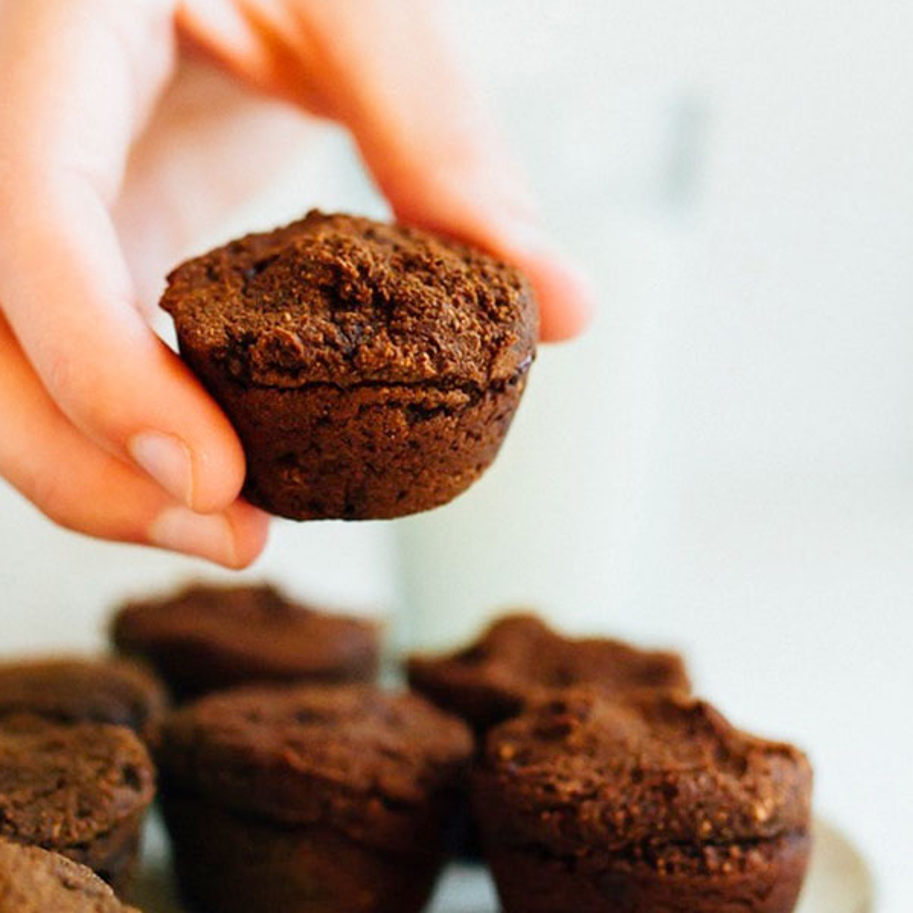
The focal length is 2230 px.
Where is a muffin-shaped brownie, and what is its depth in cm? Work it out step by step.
Position in the image: (357, 360)
Opposite edges: (162, 305), (518, 400)
Size in the image = √((518 - 162)² + (400 - 305)²) = 368 px
Physical size ≈ 4.8 cm
Distance = focal length · physical size / size in the image = 2230 · 4.8 / 368 = 29.1 cm
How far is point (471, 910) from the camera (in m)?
0.354
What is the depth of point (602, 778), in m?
0.318
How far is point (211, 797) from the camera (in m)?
0.344
